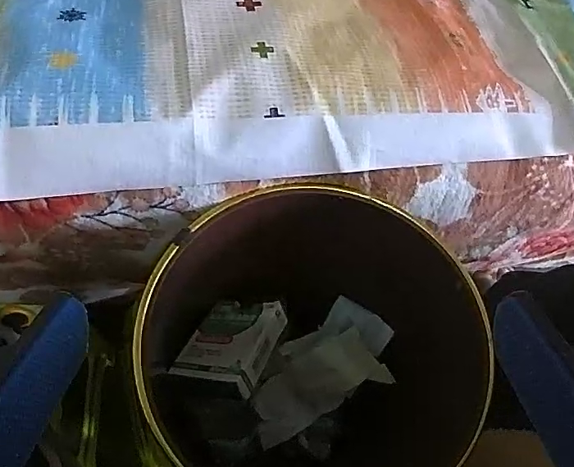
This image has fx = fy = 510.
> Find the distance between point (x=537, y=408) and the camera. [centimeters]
Roughly 9.0 cm from the viewpoint.
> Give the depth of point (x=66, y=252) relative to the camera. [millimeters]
The depth is 352 mm.
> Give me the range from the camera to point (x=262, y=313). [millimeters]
Approximately 451 mm.
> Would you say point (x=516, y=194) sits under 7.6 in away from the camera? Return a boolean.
False
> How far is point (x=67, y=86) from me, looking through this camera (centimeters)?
I'd say 30.4 cm.
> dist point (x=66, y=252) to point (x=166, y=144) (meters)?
I get 0.122 m.
